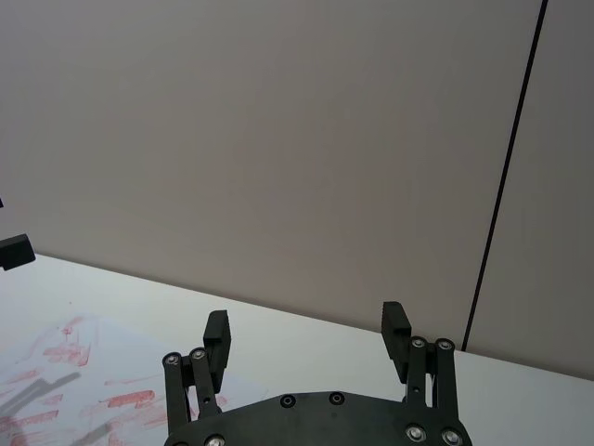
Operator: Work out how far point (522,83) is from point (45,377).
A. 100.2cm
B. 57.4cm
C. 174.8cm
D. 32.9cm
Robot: B
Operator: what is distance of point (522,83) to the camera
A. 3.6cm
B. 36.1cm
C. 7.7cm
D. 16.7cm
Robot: B
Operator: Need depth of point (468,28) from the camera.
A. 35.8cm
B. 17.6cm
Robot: A
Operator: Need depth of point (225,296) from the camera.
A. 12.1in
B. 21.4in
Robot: B
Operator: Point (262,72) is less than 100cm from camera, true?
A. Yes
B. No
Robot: A
